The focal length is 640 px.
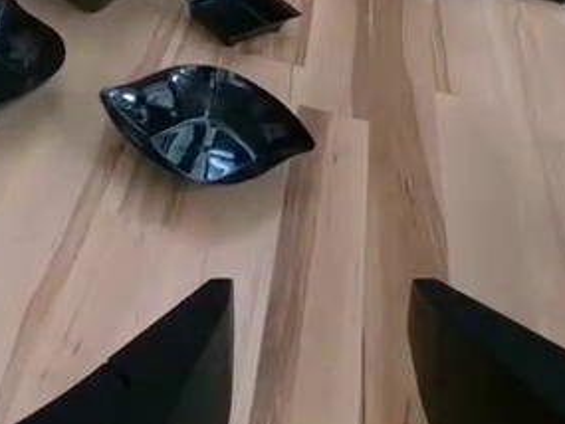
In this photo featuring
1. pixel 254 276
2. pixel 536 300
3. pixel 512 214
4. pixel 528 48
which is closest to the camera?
pixel 254 276

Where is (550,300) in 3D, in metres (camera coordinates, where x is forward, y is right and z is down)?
(0.327, 0.135, 0.044)

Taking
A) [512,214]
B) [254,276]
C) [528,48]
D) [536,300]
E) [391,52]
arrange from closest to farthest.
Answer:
[254,276] < [536,300] < [512,214] < [391,52] < [528,48]

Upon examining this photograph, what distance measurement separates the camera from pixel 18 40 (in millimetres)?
354

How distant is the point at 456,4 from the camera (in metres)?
0.517

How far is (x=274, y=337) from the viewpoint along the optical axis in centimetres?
28.1

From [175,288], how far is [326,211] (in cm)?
9.3

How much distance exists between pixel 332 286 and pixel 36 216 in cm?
14.3

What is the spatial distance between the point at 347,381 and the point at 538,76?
0.997 ft

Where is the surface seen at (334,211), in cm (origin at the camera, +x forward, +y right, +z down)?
(33.8, 2.7, -0.1)

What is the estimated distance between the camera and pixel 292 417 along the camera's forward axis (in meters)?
0.259

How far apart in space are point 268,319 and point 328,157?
4.57 inches

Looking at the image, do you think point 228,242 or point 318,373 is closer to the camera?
point 318,373

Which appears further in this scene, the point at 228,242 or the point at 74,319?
the point at 228,242

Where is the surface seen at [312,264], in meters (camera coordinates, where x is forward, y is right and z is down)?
(0.312, 0.014, 0.025)

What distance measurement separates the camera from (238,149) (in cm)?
33.3

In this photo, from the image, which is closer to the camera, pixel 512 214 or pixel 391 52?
pixel 512 214

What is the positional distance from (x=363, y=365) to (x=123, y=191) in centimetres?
14.3

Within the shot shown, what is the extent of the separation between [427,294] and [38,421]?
60mm

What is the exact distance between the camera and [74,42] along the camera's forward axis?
0.389m

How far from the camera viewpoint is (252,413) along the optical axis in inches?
10.12

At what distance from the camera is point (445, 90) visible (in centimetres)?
43.2

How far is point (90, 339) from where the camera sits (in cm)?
26.3
